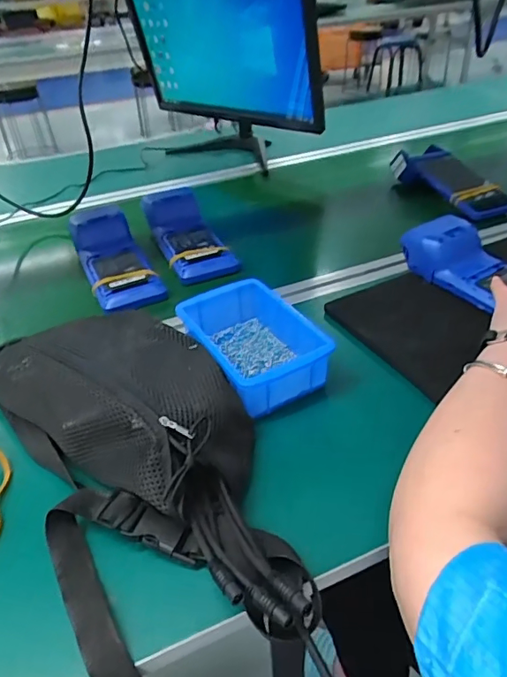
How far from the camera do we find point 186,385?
0.409m

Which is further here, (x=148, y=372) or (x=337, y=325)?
(x=337, y=325)

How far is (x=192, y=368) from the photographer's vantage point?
430 millimetres

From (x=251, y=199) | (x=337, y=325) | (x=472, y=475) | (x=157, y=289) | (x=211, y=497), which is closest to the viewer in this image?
(x=472, y=475)

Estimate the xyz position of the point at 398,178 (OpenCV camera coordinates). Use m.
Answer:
(0.248, -0.274, 0.861)

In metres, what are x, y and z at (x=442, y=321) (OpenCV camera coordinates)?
(0.199, -0.018, 0.532)

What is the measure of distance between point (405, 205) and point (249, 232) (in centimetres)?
31.3

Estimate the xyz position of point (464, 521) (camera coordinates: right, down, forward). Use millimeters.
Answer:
(120, 105, 288)

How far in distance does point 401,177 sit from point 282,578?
73.6cm

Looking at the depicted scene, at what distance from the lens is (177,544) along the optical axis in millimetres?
348

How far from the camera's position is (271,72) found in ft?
2.999

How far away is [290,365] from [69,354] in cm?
18.1

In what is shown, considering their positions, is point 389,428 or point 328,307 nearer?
point 389,428

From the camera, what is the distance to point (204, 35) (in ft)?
2.932

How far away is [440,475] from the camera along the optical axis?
0.320m

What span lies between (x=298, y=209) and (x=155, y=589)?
67.9cm

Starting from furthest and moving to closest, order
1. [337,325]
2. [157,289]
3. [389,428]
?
[157,289] → [337,325] → [389,428]

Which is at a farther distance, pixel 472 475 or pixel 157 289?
pixel 157 289

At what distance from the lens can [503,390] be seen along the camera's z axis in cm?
37.6

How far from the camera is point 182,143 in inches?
42.12

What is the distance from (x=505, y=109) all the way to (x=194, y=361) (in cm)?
109.4

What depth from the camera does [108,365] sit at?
0.405 meters

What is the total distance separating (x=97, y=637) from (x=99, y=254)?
492 millimetres
